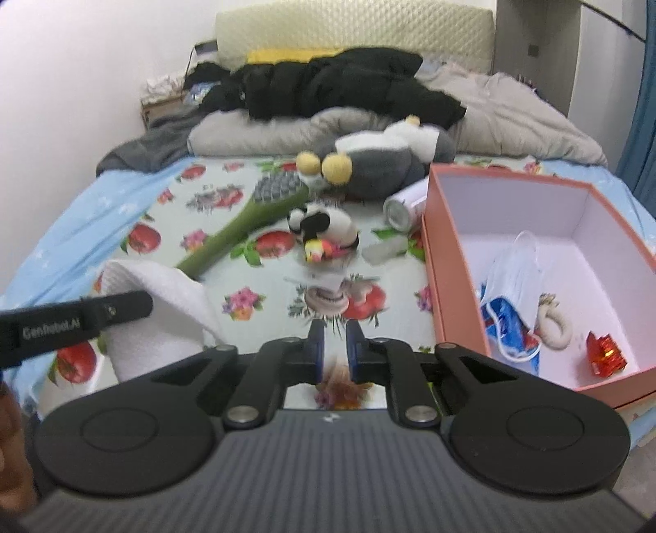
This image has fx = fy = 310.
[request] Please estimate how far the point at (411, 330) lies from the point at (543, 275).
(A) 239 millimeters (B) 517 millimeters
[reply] A
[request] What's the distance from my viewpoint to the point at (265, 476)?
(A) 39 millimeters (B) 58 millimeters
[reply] A
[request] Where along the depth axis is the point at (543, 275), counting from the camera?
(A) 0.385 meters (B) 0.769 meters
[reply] A
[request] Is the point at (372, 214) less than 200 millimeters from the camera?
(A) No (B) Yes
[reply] A
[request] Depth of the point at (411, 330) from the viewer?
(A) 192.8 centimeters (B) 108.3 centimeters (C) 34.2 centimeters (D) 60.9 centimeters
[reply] C
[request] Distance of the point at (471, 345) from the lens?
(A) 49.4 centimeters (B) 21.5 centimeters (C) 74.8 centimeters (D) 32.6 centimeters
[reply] B
